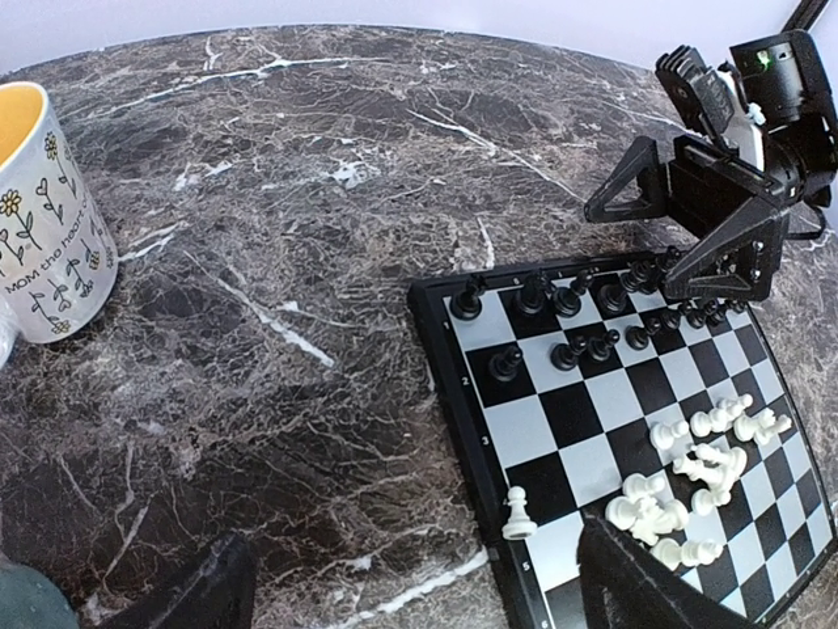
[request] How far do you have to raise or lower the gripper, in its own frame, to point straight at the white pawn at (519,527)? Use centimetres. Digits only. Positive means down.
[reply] 7.0
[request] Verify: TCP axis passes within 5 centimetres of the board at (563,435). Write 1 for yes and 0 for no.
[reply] 0
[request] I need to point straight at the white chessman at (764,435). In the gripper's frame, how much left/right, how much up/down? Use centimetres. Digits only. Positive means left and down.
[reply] [-24.2, 8.4]
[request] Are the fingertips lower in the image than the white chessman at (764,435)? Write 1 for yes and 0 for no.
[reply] 1
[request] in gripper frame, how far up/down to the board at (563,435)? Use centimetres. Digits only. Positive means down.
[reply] 5.8
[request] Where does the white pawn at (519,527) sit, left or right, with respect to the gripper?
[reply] right
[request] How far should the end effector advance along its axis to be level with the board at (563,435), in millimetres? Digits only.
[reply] 112
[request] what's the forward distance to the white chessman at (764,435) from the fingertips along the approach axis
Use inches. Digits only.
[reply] 4.7
